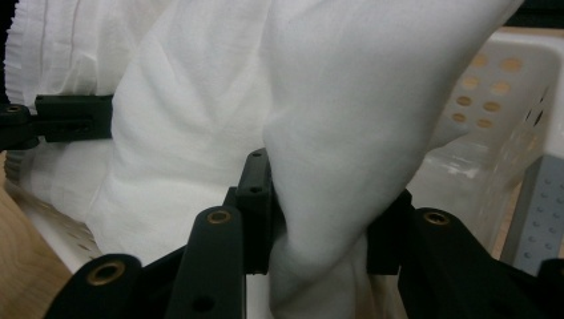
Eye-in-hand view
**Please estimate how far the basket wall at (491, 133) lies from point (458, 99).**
About 3.2 centimetres.

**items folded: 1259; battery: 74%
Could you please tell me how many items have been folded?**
1259 items

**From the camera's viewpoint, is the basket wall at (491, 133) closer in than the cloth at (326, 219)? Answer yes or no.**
No.

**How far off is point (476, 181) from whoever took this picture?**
About 19.1 centimetres.

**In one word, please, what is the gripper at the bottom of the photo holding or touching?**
Fabric

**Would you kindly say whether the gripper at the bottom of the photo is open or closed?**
Partly closed

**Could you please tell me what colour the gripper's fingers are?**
The gripper's fingers are black.

